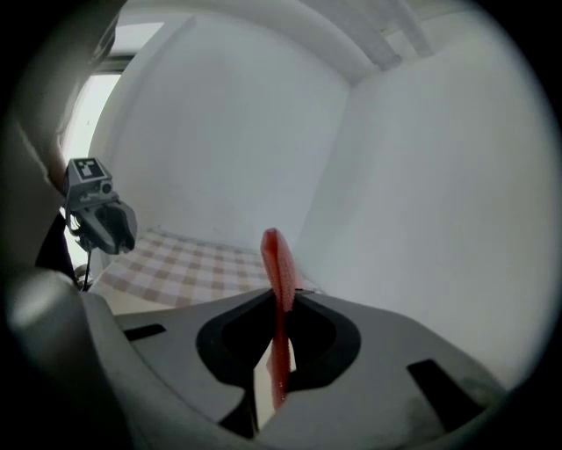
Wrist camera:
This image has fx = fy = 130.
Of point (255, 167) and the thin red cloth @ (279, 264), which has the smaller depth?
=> The thin red cloth @ (279, 264)
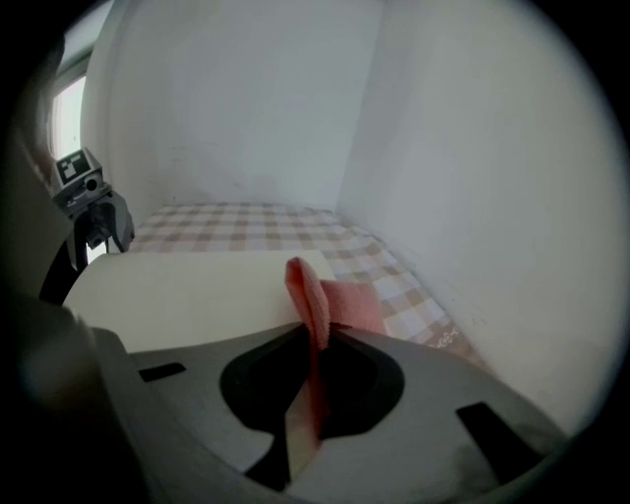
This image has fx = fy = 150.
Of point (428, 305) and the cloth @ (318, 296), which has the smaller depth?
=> The cloth @ (318, 296)
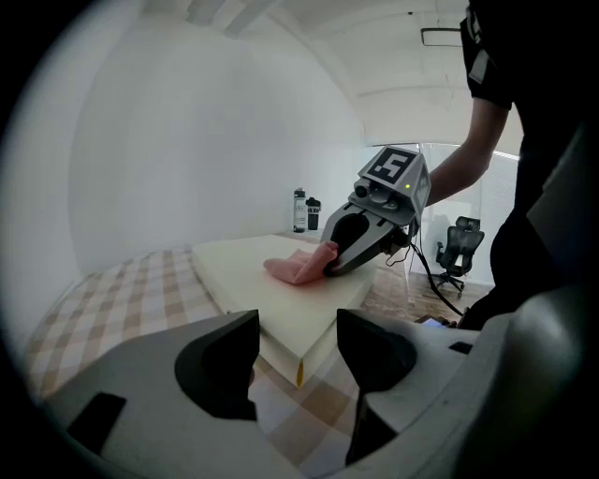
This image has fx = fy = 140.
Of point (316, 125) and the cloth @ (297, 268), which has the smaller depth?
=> The cloth @ (297, 268)
